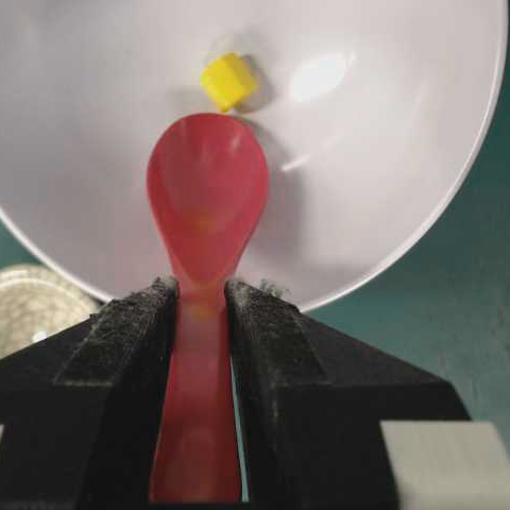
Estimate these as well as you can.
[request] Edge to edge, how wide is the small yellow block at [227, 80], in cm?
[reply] I'd estimate 1.5 cm.
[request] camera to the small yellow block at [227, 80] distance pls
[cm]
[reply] Maybe 21.0 cm.
